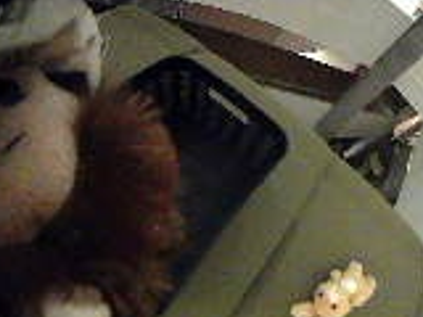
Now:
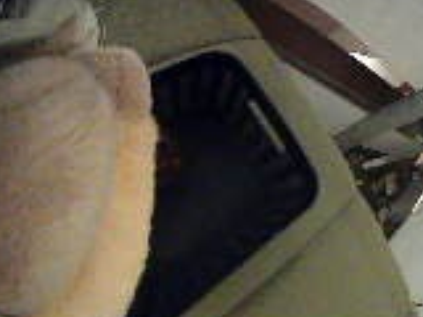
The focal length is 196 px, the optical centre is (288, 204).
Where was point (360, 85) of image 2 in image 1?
[318, 80]
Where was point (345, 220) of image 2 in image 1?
[332, 180]
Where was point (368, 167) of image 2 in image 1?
[351, 154]
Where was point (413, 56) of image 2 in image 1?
[357, 36]
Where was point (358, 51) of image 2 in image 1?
[305, 49]
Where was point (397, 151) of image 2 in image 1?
[372, 131]
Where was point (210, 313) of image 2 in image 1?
[223, 300]
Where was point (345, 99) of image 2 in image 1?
[308, 97]
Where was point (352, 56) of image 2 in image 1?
[302, 56]
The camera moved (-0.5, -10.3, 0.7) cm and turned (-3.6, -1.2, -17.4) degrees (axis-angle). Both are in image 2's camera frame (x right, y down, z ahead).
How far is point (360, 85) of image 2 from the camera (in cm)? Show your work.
In image 1: (318, 80)
Lens distortion: too large to triangulate
Estimated depth ≈ 434.3 cm
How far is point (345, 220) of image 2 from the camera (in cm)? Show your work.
In image 1: (332, 180)
Lens distortion: small
Without the rotation = (332, 180) rotated by (3.6, 1.2, 17.4) degrees = (344, 183)
Parallax in y = 183 - 220 = -37 px
Pixels from centre = 183 - 204 = -21 px
Depth = (focal length * move down - pixels from centre * move ahead) / parallax = (196 * (-10.3) - (-21) * 0.7) / (-37) = (-2018.8 - (-14.7)) / (-37) = -2004.1 / (-37) = 54.2 cm
